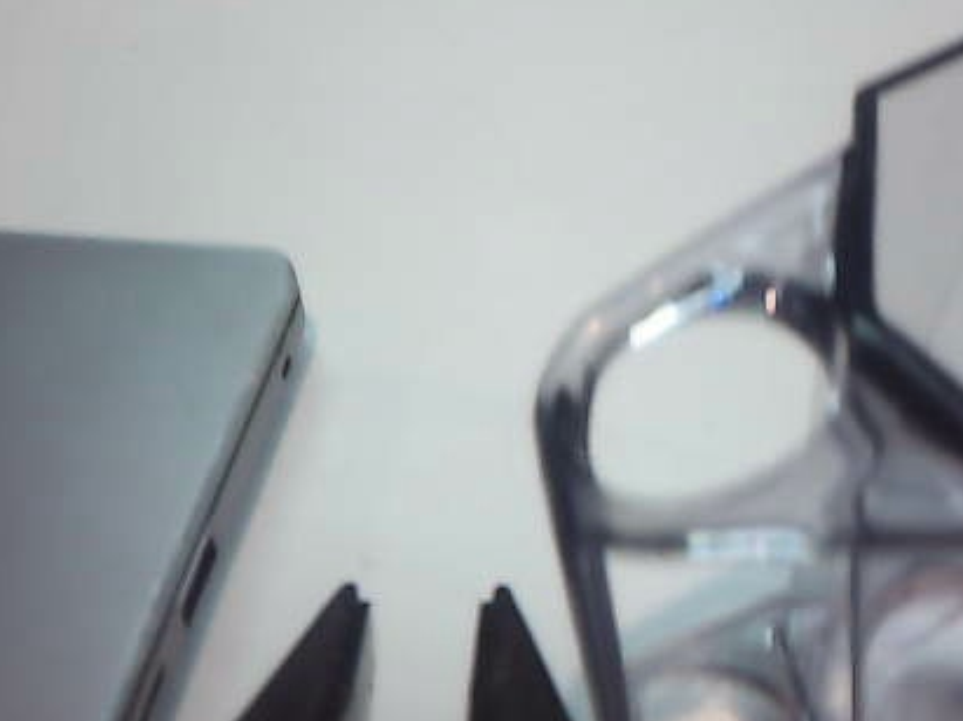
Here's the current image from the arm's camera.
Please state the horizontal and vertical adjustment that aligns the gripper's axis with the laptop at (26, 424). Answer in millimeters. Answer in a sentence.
The in-plane displacement from the gripper axis to the laptop at (26, 424) amounts to 82 mm to the left and 50 mm down.
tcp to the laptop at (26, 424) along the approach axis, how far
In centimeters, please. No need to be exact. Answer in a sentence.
Measured along the approach axis, the fingertips are short of the laptop at (26, 424) by 8 cm.
